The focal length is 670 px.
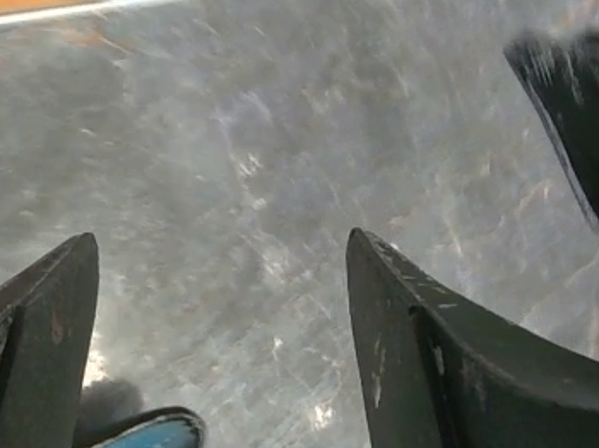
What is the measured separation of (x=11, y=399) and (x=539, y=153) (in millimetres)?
477

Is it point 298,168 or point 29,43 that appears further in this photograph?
point 298,168

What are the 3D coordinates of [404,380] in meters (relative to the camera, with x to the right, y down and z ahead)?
(0.016, 0.024, 0.106)

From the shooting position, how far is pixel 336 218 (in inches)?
15.36

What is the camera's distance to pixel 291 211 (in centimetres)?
37.2

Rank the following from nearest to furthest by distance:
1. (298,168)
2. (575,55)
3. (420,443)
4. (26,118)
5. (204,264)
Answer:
(420,443), (575,55), (26,118), (204,264), (298,168)

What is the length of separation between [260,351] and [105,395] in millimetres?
85

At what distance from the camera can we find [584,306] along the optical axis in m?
0.523

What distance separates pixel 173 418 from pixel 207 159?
129 millimetres

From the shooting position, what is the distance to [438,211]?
0.440 metres

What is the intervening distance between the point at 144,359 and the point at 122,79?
13.5 centimetres

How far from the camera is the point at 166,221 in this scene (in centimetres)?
32.8

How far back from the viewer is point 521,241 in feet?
1.594

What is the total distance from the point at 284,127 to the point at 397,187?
8.8 cm

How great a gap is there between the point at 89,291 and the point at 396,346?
2.54 inches

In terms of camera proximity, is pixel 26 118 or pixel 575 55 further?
pixel 26 118

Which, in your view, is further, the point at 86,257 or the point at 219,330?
the point at 219,330

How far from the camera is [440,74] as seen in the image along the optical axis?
45.0cm

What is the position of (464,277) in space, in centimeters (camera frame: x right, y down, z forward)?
(10.5, 3.4, 45.0)

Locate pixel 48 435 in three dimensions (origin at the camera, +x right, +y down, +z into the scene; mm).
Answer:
(-40, 34, 107)

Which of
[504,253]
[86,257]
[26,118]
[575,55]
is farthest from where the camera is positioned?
[504,253]

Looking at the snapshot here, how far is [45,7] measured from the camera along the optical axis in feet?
0.947

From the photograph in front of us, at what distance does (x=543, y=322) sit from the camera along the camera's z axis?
49.4 centimetres
